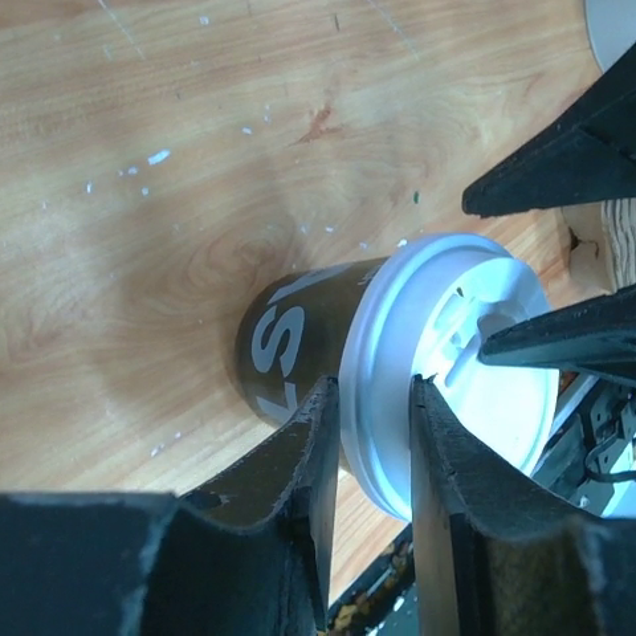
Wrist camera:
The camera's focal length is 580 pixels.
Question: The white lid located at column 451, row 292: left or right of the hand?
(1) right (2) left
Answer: (1) right

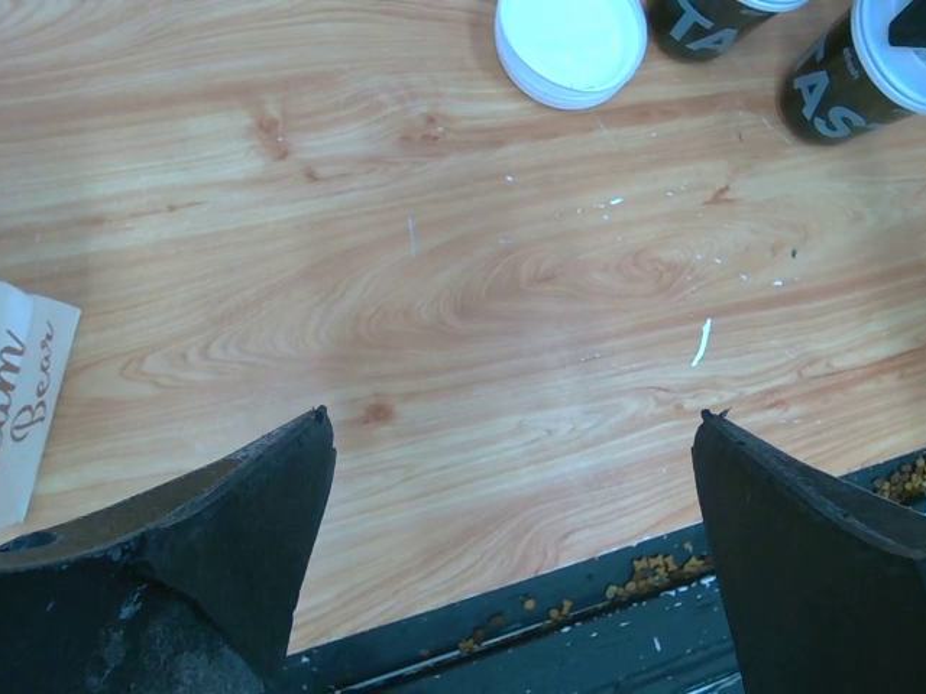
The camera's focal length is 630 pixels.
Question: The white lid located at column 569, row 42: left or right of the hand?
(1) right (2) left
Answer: (1) right

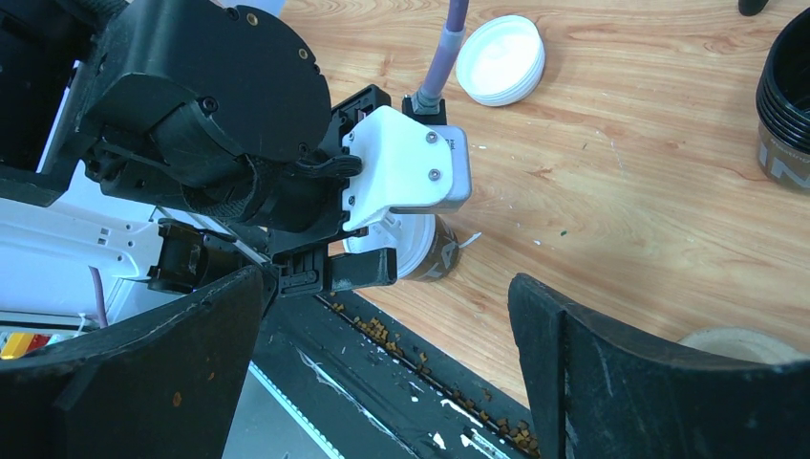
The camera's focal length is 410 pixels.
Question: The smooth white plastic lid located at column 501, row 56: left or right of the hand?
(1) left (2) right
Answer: (2) right

